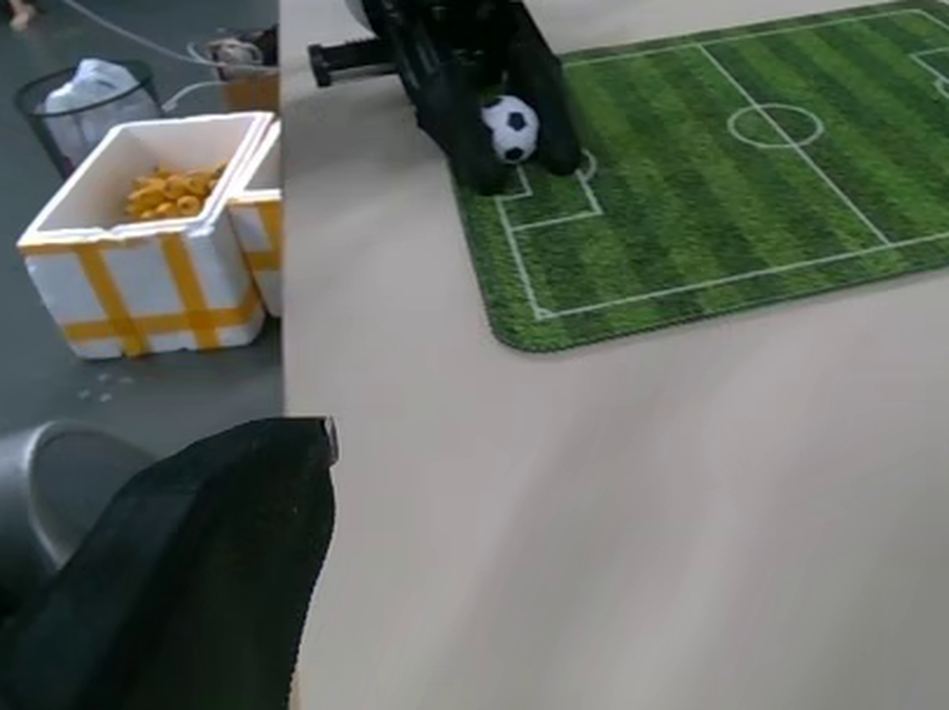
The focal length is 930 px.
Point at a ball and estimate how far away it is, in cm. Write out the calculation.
Pixel: (510, 115)
Endpoints: (502, 96), (526, 159)
Span in pixels = √((526 - 502)² + (159 - 96)²) = 67 px
Actual span ≈ 2.3 cm
Depth = focal length × actual span / span in pixels = 930 × 2.3 / 67 = 31.9 cm
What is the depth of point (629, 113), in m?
0.344
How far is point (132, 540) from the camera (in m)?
0.067
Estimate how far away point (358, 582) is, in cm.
18.7
